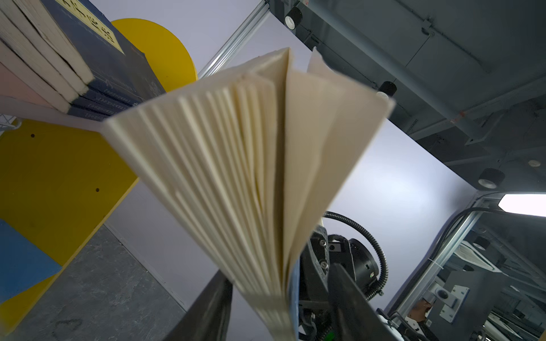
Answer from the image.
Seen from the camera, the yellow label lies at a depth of 19.4 centimeters.
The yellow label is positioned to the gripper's left.
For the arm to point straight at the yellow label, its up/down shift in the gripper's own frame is 13.4 centimeters up.
